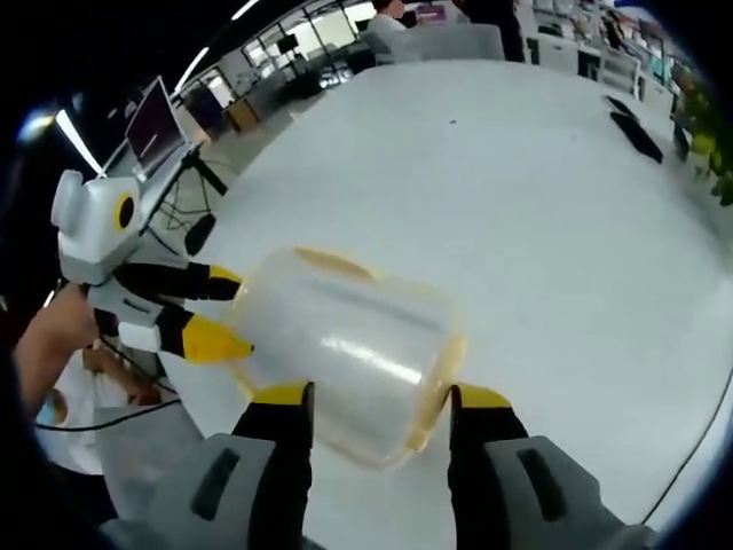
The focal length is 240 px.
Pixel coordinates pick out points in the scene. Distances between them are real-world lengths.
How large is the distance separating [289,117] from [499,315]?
401.6cm

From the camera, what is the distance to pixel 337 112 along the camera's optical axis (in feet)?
1.647

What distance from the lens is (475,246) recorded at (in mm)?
214

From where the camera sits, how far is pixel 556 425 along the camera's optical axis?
0.396 feet

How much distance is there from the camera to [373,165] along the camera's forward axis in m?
0.324

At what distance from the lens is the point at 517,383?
0.149 m

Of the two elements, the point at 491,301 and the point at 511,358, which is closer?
the point at 511,358

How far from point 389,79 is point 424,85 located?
0.177 metres

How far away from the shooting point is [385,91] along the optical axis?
0.498 metres

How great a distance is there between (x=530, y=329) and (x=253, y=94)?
521.5 centimetres

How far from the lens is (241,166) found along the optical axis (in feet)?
8.326

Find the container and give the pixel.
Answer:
(344, 350)

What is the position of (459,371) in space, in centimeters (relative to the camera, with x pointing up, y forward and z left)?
(-7.1, 16.9, -6.4)

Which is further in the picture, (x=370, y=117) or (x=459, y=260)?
(x=370, y=117)

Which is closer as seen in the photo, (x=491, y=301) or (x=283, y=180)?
(x=491, y=301)

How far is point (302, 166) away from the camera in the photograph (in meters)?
0.396

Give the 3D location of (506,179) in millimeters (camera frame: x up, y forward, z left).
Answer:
(118, 240, -154)

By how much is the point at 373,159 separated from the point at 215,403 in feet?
1.315
